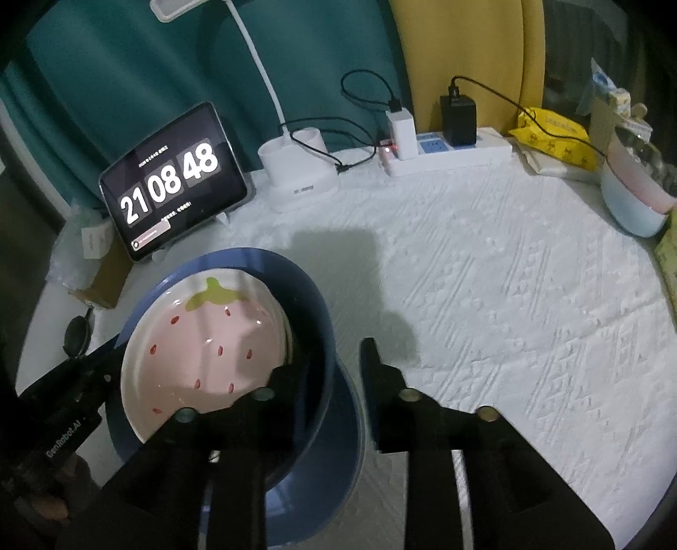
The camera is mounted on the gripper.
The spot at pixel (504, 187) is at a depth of 256 millimetres.
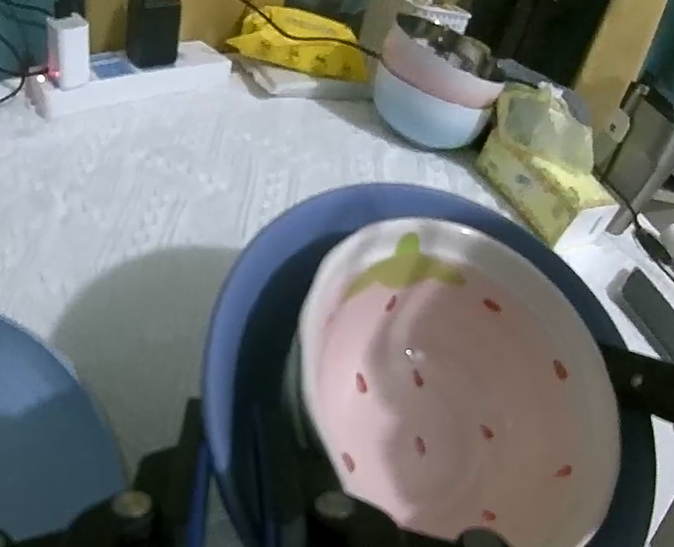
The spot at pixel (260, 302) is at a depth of 145 millimetres.
